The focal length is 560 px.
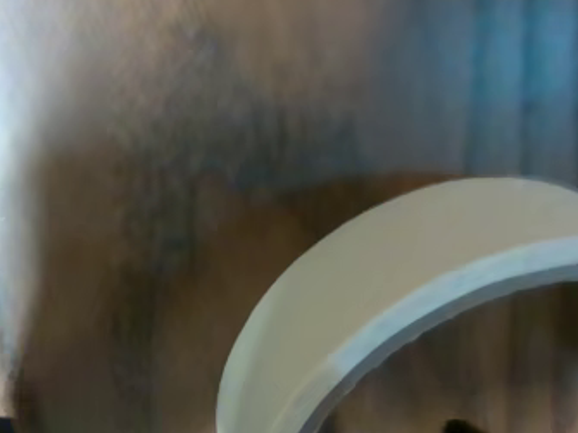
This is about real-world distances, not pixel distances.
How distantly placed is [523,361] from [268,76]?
76 mm

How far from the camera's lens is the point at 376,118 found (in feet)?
0.290

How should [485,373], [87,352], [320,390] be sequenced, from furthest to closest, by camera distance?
[485,373], [87,352], [320,390]

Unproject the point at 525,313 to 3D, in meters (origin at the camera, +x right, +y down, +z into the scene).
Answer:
(0.044, 0.018, 0.109)

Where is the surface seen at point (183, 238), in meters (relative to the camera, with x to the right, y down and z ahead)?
(-0.017, 0.004, 0.088)

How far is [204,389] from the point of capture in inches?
3.89

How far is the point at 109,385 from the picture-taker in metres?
0.095

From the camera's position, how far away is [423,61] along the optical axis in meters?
0.087

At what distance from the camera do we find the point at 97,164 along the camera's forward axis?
81 millimetres

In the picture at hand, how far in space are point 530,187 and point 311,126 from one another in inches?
1.43

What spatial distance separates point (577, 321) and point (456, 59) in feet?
0.191

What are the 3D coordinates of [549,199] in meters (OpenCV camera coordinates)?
(0.038, -0.002, 0.088)

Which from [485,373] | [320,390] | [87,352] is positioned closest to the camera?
[320,390]

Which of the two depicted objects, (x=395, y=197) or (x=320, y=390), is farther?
(x=395, y=197)

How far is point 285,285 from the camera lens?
0.295 feet

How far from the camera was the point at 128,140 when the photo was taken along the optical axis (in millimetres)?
81

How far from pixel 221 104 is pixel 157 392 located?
5.2 centimetres

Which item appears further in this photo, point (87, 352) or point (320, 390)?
point (87, 352)

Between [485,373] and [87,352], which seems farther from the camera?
[485,373]

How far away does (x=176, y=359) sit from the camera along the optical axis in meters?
0.096

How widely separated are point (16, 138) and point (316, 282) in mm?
48

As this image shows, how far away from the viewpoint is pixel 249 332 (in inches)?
3.62

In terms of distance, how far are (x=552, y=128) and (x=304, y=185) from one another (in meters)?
0.041
